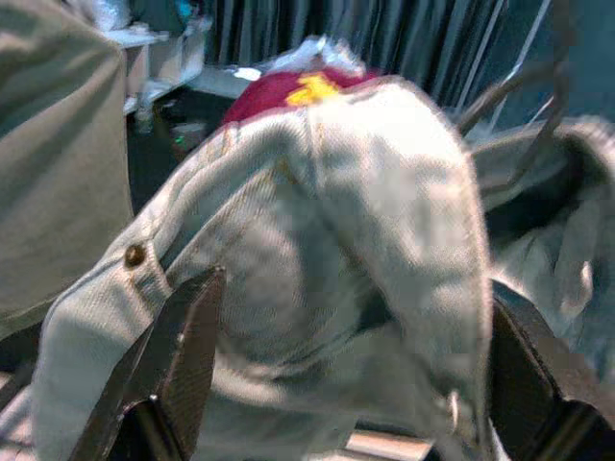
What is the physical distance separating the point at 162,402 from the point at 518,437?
0.221 feet

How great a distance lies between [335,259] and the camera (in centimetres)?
11.6

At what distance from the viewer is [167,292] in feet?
0.357

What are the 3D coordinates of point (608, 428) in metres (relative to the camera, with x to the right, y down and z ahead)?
(0.051, 0.034, 0.066)

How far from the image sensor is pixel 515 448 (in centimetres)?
7.6

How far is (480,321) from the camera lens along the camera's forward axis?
79 mm

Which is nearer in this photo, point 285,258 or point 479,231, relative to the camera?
point 479,231

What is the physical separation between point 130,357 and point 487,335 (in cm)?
7.2

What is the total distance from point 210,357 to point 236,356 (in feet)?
0.083

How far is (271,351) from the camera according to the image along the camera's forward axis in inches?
4.79

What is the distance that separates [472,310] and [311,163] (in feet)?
0.167

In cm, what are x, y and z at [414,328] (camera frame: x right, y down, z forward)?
(2.4, 2.3, 8.7)

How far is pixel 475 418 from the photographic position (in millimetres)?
83

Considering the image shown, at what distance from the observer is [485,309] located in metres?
0.080

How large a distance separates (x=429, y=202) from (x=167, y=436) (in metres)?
0.068

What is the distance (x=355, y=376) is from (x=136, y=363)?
0.063 metres

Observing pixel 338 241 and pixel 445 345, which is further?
pixel 338 241

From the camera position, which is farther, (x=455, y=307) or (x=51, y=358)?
(x=51, y=358)

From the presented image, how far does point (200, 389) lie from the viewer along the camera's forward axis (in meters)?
0.085

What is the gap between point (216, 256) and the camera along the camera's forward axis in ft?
0.361

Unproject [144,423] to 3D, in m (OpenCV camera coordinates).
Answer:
(-0.028, 0.034, 0.067)
